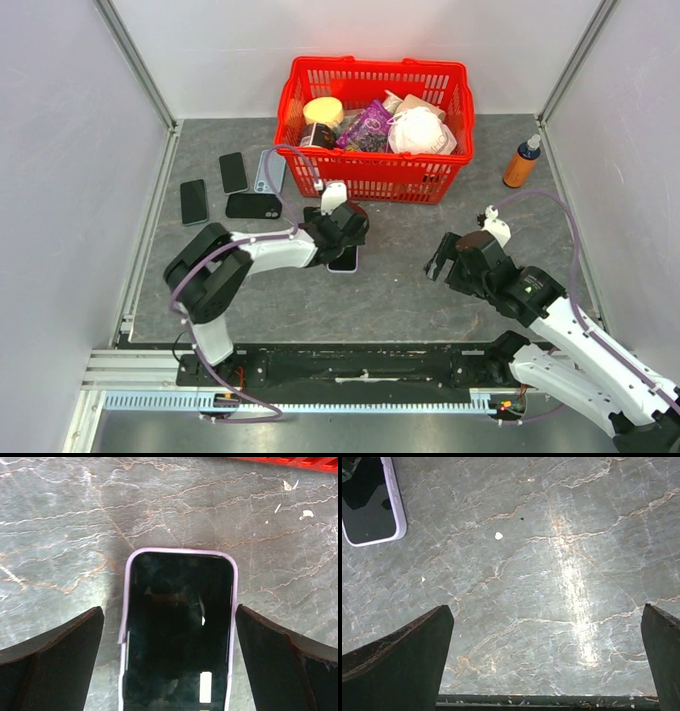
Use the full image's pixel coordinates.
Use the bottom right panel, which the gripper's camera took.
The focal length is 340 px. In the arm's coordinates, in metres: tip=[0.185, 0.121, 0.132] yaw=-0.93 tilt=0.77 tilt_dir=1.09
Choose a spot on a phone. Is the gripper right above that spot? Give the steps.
Phone: pixel (372, 503)
Spot straight below the gripper: (609, 565)
Offset right in the image ≈ -0.226 m
Offset up in the image ≈ 0.050 m
Image right, in the arm's axes = (cos(yaw), sin(yaw)) = (cos(-0.93), sin(-0.93)) = (0.598, -0.802)
Image up, in the arm's axes = (-sin(yaw), cos(yaw)) = (0.802, 0.598)
Move = offset right * image right + offset up * image up = -0.226 * (0.598, -0.802) + 0.050 * (0.802, 0.598) = (-0.095, 0.211) m
Goal = tip + move = (0.185, 0.121) + (-0.095, 0.211) = (0.090, 0.332) m
Length of the move = sqrt((-0.095)^2 + 0.211^2) = 0.231 m
Lined up (within 0.02 m)? 0.231 >= 0.02, so no
